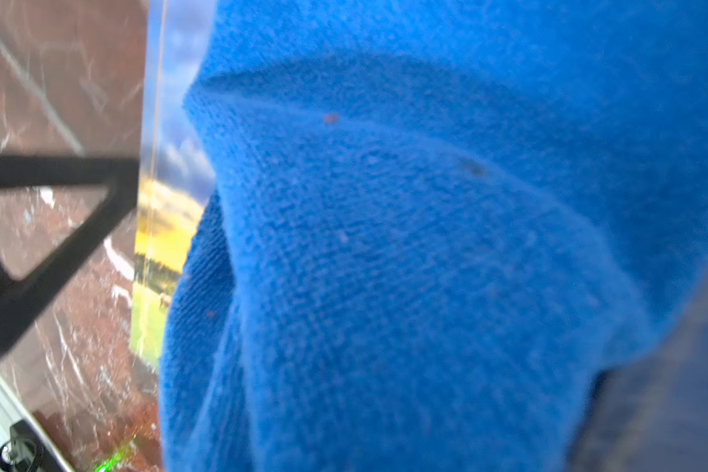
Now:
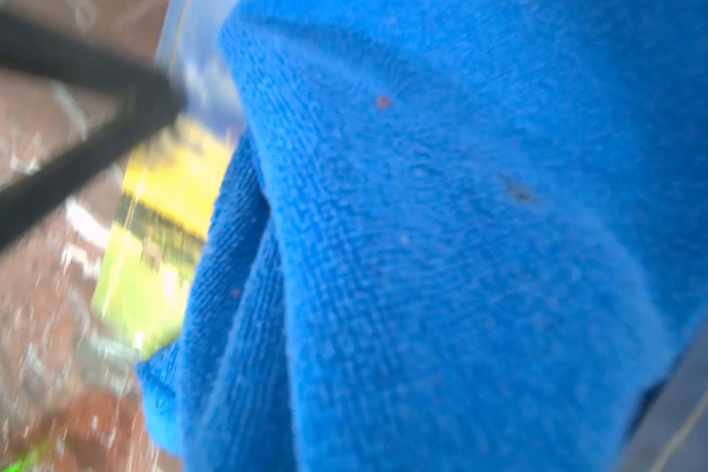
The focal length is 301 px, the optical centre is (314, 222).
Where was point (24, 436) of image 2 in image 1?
[108, 438]
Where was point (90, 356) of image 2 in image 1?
[142, 373]
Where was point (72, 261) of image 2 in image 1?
[119, 296]
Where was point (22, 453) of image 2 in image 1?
[109, 452]
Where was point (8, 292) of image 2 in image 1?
[81, 324]
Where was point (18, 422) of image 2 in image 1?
[102, 426]
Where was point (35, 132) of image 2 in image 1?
[80, 197]
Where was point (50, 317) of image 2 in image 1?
[111, 343]
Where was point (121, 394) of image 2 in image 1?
hidden
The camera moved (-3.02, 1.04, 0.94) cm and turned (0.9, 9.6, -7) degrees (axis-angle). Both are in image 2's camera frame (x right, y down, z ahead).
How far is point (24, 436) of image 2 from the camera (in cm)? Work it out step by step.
Match in image 1: (108, 438)
Lens distortion: small, but non-square pixels can throw off triangulation
Estimated depth ≈ 18.3 cm
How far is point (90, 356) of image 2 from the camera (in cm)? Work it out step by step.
Match in image 1: (142, 373)
Lens distortion: small, but non-square pixels can throw off triangulation
Estimated depth ≈ 15.0 cm
